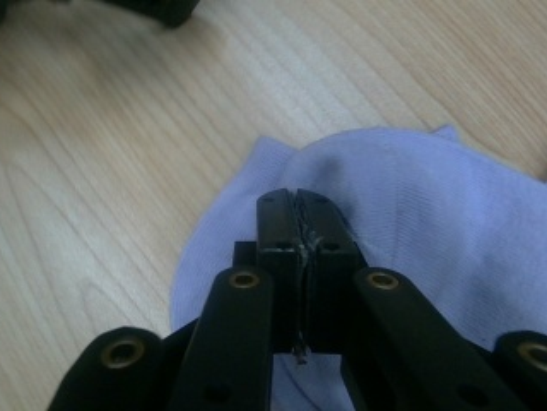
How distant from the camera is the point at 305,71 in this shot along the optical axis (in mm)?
130

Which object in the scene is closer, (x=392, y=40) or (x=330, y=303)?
(x=330, y=303)

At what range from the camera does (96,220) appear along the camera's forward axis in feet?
0.38

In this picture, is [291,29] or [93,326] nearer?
[93,326]

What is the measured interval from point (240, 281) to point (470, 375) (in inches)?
1.62

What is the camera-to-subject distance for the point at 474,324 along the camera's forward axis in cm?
9.4

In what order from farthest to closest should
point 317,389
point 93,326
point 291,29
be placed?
1. point 291,29
2. point 93,326
3. point 317,389

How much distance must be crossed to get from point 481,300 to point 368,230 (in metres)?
0.04

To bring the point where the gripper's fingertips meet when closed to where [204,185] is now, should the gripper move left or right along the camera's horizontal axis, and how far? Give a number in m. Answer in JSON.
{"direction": "left", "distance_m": 0.025}

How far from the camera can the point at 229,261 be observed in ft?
0.34

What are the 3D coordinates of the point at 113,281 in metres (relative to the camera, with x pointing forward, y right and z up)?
(0.110, -0.049, -0.023)

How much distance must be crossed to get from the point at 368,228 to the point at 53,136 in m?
0.10

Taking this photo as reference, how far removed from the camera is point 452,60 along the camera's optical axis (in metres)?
0.13

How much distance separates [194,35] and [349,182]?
8.1 centimetres

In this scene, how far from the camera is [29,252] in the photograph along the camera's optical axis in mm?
111

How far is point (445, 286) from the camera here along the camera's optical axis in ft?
0.32

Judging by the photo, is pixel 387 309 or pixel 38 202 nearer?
pixel 387 309

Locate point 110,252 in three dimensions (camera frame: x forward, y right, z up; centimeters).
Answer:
(11.2, -5.0, -1.5)

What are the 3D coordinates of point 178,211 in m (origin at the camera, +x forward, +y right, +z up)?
(0.116, -0.030, -0.002)

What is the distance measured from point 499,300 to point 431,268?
20 millimetres

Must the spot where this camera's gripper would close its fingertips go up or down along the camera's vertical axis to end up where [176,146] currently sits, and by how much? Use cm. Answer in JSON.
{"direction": "up", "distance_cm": 2.6}

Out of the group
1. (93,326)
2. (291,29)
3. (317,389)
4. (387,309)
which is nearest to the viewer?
(387,309)

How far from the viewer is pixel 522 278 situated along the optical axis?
0.367ft

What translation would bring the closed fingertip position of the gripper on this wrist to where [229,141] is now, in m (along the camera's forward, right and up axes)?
(0.010, -0.017, 0.028)

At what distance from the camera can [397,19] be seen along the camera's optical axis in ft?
0.45

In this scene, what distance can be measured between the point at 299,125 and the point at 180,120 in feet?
0.13

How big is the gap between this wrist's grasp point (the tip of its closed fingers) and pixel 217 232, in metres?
0.02
